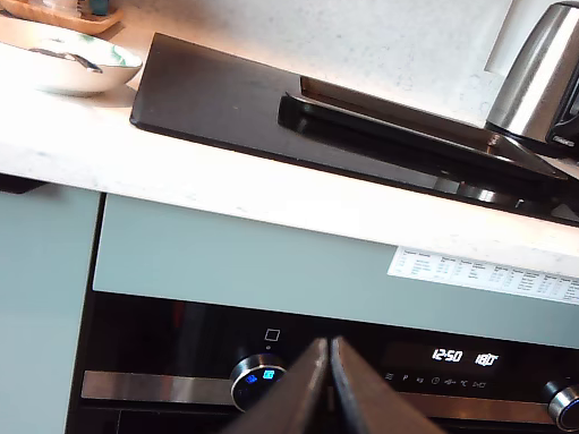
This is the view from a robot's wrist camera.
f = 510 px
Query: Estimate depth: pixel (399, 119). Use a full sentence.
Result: Pixel (399, 119) appears at a camera distance of 0.788 meters.
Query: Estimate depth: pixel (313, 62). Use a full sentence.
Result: Pixel (313, 62) appears at a camera distance of 1.058 meters.
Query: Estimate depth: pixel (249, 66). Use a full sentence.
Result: Pixel (249, 66) appears at a camera distance of 0.864 meters.
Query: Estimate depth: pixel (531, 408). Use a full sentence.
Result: Pixel (531, 408) appears at a camera distance of 0.507 meters.
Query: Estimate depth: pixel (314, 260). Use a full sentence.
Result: Pixel (314, 260) appears at a camera distance of 0.376 meters.
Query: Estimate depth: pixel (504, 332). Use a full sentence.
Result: Pixel (504, 332) appears at a camera distance of 0.446 meters.
